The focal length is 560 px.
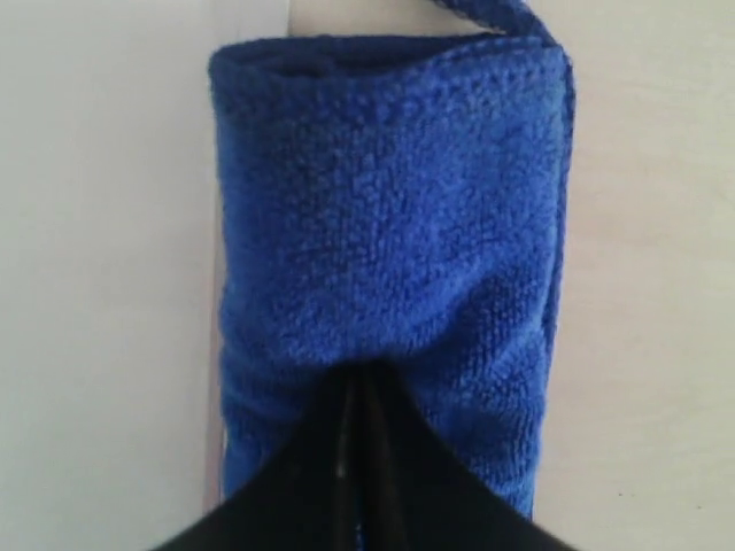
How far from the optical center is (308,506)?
6.8cm

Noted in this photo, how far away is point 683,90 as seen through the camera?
0.427 ft

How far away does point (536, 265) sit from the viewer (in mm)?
116

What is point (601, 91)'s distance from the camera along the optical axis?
0.13 metres

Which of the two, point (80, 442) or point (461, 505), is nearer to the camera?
point (461, 505)

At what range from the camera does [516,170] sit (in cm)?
10.8

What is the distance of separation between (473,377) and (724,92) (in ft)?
0.29

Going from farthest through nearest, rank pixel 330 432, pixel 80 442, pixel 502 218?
pixel 80 442 → pixel 502 218 → pixel 330 432

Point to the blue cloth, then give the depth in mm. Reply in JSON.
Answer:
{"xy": [391, 219], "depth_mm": 96}

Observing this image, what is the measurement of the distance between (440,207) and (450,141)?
12 mm

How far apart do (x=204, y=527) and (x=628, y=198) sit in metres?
0.12

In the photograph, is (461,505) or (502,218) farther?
(502,218)

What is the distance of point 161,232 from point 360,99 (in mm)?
59

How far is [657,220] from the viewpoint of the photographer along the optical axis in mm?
139

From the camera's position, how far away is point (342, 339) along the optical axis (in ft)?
0.34

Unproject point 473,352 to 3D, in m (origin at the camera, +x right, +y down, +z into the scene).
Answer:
(0.021, 0.020, 0.113)

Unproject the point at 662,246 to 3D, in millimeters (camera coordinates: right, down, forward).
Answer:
(73, -1, 141)

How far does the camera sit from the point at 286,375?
0.11 m
